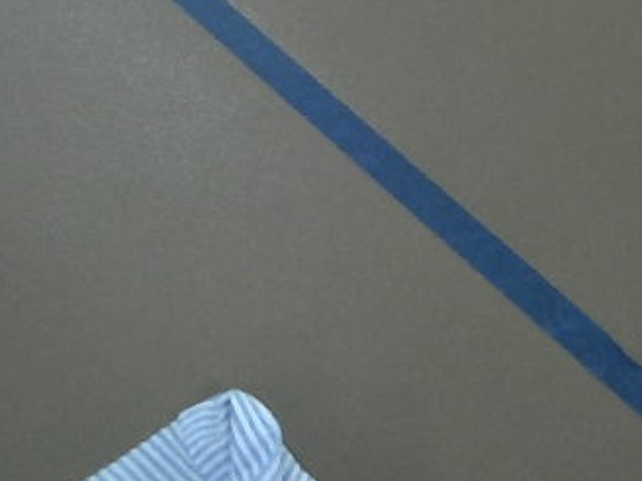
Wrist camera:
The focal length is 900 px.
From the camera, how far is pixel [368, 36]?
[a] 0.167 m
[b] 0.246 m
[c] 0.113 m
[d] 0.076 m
b

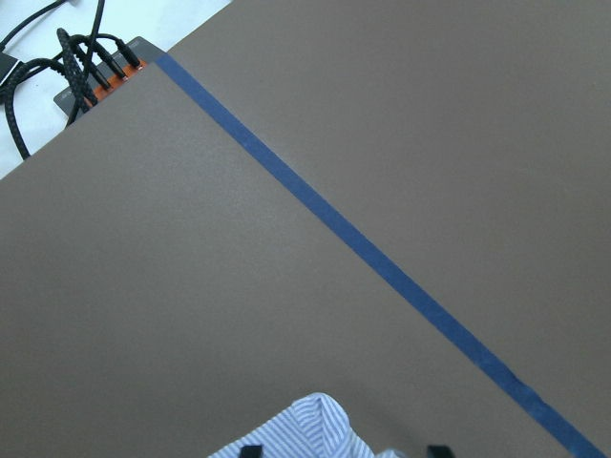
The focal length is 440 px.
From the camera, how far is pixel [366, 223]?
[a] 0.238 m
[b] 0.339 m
a

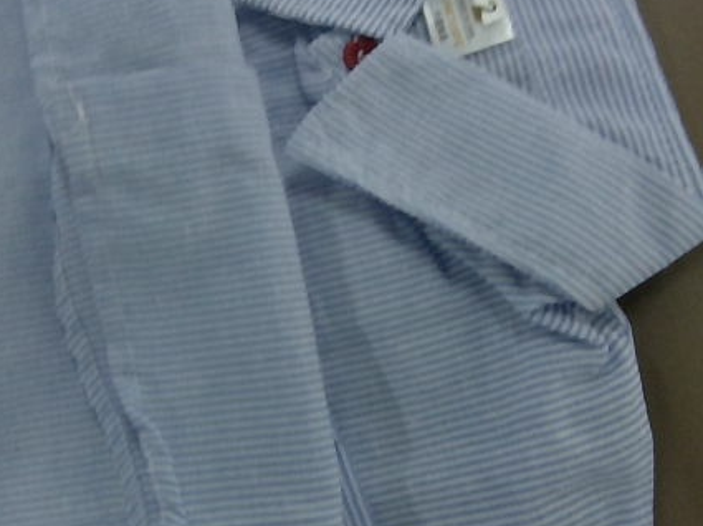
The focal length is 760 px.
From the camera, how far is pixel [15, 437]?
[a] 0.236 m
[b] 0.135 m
a

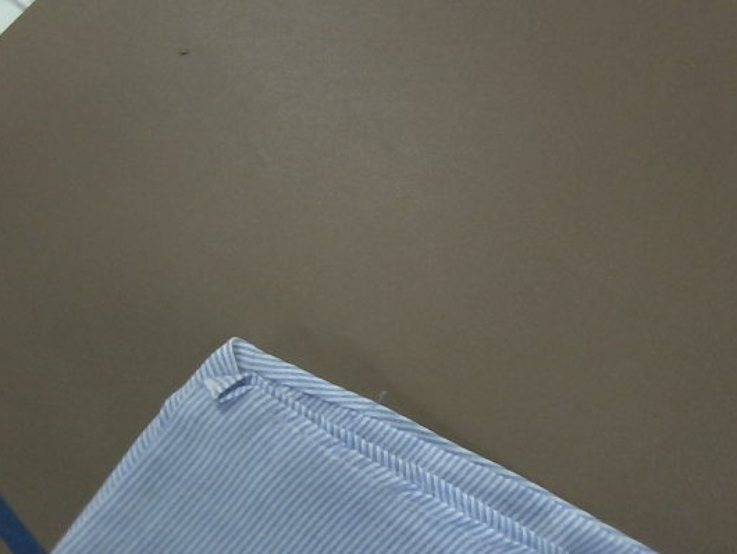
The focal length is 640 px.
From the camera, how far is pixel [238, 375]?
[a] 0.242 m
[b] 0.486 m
a

